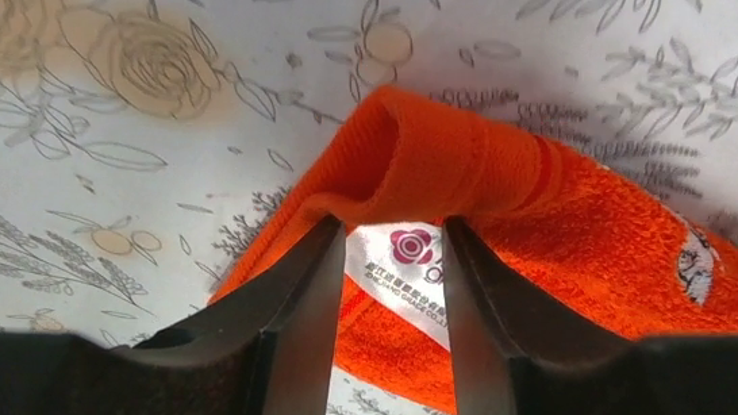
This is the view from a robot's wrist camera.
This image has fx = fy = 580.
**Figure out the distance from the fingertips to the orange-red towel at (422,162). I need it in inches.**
About 1.4 in from the orange-red towel at (422,162).

